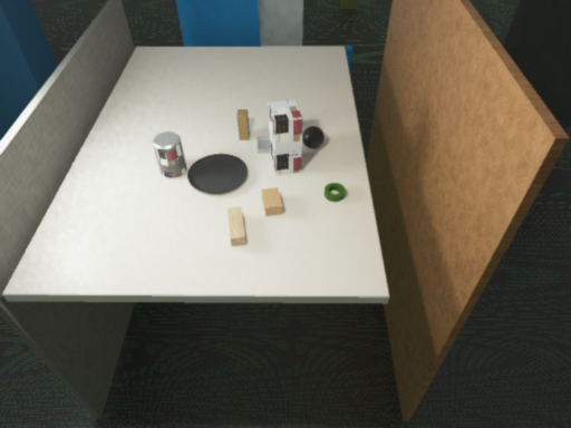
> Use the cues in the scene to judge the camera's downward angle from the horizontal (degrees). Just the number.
46
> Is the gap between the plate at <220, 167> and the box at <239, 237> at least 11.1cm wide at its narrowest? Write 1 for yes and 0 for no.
0
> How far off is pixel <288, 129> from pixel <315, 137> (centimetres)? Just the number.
15.6
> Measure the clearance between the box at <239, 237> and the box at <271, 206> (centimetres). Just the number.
5.8
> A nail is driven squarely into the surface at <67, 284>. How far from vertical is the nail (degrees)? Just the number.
0
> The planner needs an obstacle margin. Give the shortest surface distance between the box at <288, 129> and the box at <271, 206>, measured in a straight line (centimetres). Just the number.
8.0
